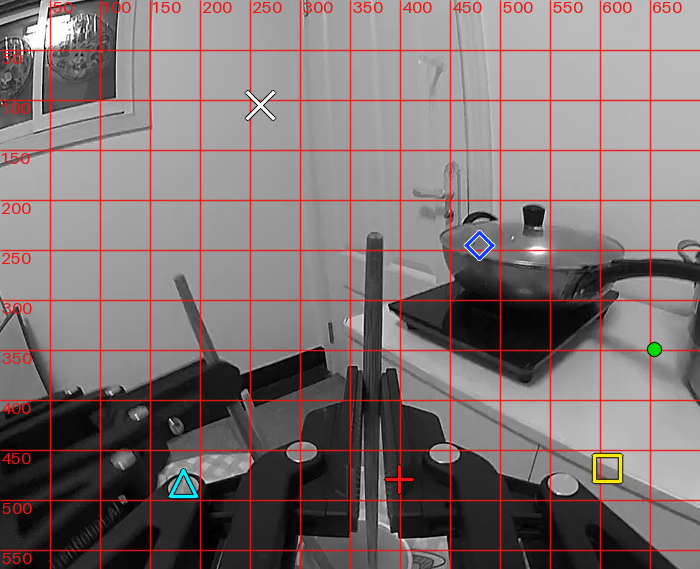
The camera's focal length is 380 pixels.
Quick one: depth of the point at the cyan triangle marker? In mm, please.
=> The camera is separated from the point at the cyan triangle marker by 66 mm.
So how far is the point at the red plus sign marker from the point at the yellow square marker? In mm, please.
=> Taking depth into account, the point at the red plus sign marker and the point at the yellow square marker are 358 mm apart.
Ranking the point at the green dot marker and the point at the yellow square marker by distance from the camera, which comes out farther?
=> Between the point at the yellow square marker and the point at the green dot marker, the one that lies farther from the camera is the point at the green dot marker.
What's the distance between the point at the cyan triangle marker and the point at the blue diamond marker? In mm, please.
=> From the point at the cyan triangle marker to the point at the blue diamond marker it is 563 mm.
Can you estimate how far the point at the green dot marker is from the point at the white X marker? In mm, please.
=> Taking depth into account, the point at the white X marker and the point at the green dot marker are 1605 mm apart.
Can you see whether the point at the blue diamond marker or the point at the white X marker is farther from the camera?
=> Between the point at the blue diamond marker and the point at the white X marker, the greater distance from the camera belongs to the point at the white X marker.
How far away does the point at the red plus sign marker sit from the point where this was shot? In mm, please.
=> The point at the red plus sign marker lies at roughly 74 mm from the camera.
